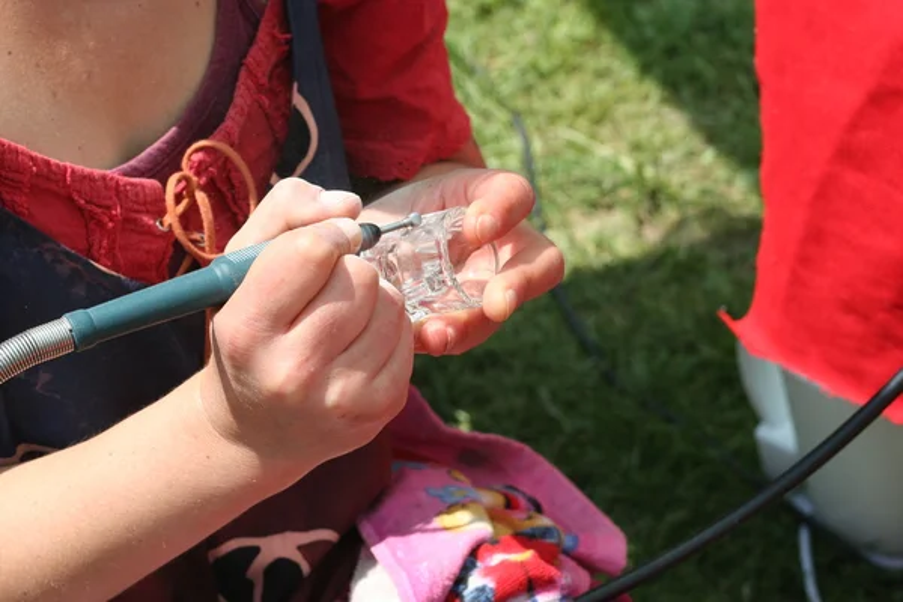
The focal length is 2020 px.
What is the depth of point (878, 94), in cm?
76.6
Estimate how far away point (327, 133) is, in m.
0.819
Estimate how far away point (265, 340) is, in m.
0.653
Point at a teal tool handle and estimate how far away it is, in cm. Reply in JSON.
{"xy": [163, 300], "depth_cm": 63.3}
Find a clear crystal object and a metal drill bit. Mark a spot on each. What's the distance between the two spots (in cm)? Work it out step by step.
Clear crystal object: at (435, 265), depth ≈ 74.8 cm
Metal drill bit: at (380, 231), depth ≈ 69.3 cm
Offset across the image ≈ 2.2 cm
Depth offset = 74.8 − 69.3 = 5.5 cm
Total distance = √(offset across the image² + depth offset²) = √(2.2² + 5.5²) = 5.9 cm
